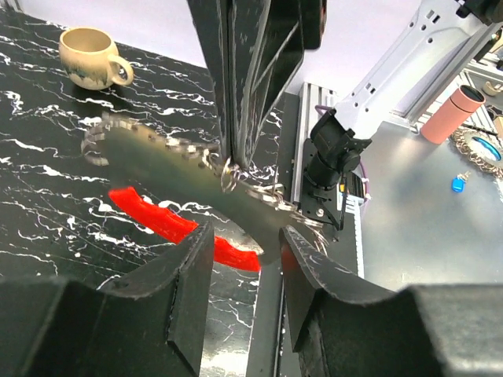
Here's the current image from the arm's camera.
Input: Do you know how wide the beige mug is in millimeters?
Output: Measured across, the beige mug comes to 96 mm.
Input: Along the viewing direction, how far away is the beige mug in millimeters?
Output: The z-distance from the camera to the beige mug is 536 mm.
